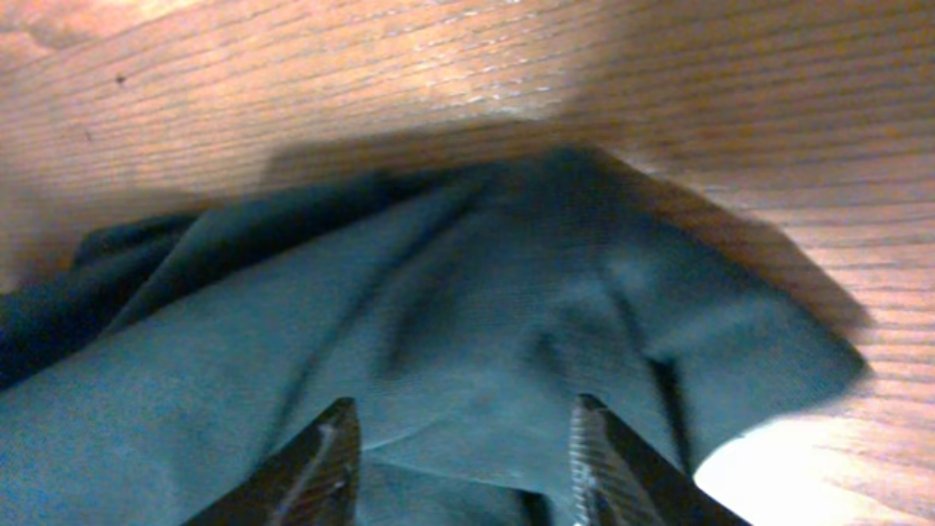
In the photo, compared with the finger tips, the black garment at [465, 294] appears higher.
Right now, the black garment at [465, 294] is 51 mm from the gripper tips.
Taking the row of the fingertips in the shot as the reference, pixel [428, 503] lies below it.
